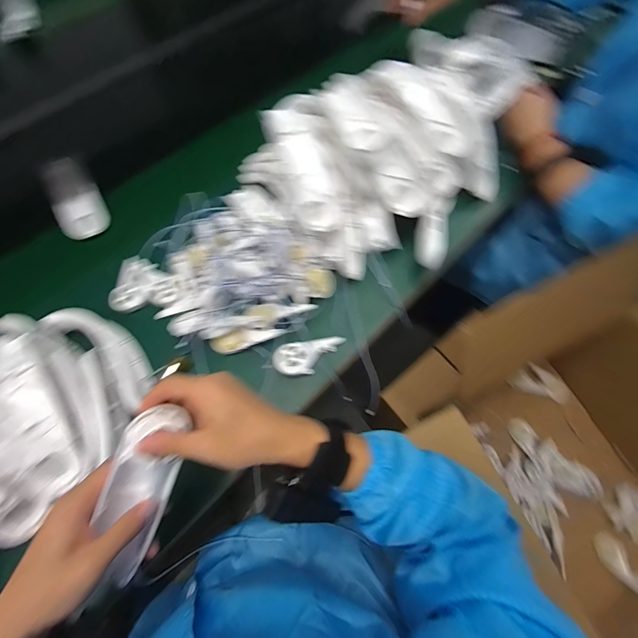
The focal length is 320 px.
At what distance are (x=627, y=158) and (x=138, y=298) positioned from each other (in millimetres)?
737

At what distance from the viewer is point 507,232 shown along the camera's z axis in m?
0.732

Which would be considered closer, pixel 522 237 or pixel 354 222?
pixel 354 222

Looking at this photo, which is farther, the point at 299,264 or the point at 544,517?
the point at 544,517

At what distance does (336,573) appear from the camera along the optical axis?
385 millimetres

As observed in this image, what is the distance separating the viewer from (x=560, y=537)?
2.132 ft

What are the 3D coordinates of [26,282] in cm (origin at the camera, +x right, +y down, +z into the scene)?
(-46.5, -5.9, 51.4)

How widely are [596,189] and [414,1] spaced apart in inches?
21.53

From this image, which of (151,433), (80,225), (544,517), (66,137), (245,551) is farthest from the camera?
(66,137)

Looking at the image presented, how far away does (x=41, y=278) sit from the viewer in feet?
1.707

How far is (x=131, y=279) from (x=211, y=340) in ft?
0.559

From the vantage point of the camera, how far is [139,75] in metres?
0.757

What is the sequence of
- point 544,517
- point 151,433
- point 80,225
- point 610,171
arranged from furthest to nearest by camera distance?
point 544,517
point 80,225
point 610,171
point 151,433

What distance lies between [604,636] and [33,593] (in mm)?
954

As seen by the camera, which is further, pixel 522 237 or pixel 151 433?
pixel 522 237

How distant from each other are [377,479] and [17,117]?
0.959m

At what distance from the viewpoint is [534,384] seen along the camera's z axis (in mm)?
774

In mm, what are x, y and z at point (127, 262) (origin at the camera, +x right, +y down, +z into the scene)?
(-299, -88, 507)

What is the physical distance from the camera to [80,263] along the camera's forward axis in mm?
539

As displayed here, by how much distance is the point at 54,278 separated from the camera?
0.526m

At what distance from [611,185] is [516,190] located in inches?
5.17

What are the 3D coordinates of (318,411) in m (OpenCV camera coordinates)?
(0.000, 0.144, 0.508)

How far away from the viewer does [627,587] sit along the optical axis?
2.116 feet
